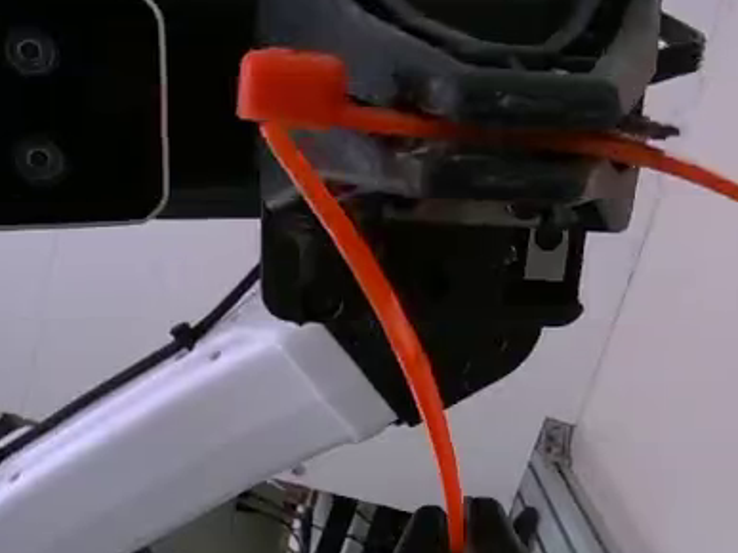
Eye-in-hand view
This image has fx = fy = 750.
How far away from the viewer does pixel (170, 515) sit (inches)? The estimated depth of pixel (170, 515) from the camera is 11.0 in.
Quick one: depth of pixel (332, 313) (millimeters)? The distance between the lens and pixel (332, 313) is 150 mm.
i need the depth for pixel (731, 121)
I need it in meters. Pixel (731, 121) is at a depth of 0.696 m.
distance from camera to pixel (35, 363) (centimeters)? From the viewpoint of this photo, pixel (35, 363) is 83.0 cm away.
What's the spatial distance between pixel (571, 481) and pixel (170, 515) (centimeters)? The distance from pixel (571, 481) to pixel (170, 515) is 61.3 cm.
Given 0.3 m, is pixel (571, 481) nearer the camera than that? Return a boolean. False
